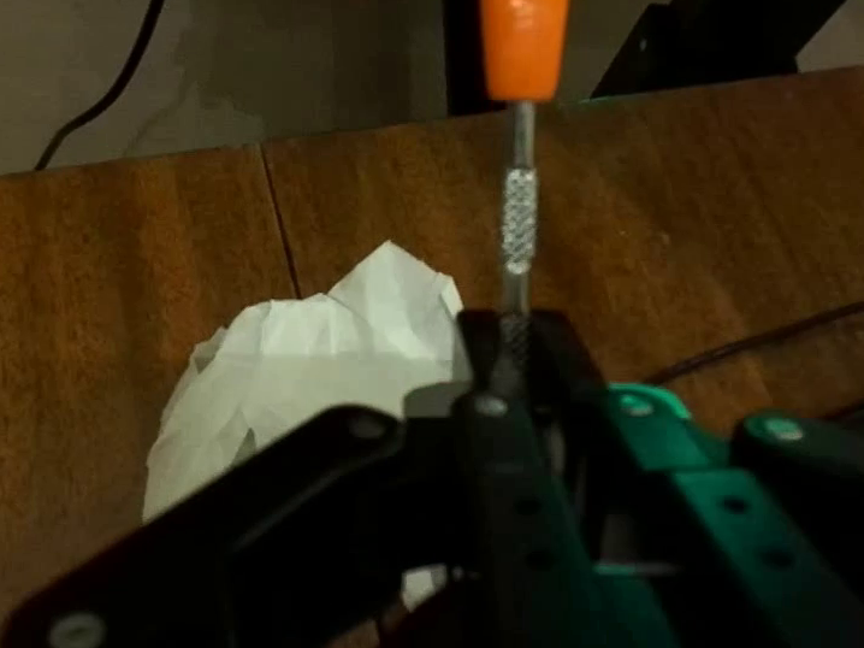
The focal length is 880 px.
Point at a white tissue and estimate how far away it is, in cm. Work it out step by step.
Pixel: (357, 343)
Edges: (155, 442), (460, 297)
Size in the image = √((460 − 155)² + (442 − 297)²) = 338 px
Actual size ≈ 11.9 cm
Distance = focal length × actual size ÷ size in the image = 880 × 11.9 ÷ 338 = 31.0 cm
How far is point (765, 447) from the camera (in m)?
0.12
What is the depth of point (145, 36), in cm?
127.8
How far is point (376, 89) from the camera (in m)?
1.35
